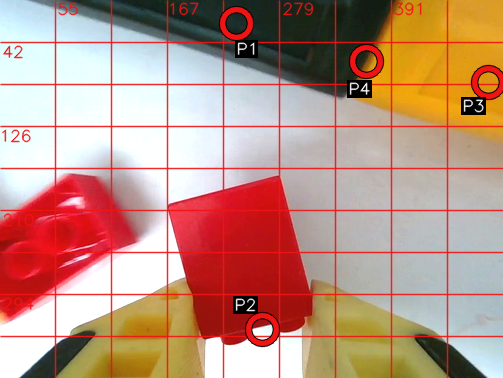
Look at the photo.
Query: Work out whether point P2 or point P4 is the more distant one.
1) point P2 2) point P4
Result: 1
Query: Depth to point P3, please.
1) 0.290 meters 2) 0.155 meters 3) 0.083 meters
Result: 3
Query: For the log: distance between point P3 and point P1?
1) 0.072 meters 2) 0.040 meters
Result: 1
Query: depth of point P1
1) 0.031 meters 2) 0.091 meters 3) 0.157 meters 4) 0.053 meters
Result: 2
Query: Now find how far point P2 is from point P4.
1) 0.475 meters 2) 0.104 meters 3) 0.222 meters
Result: 2
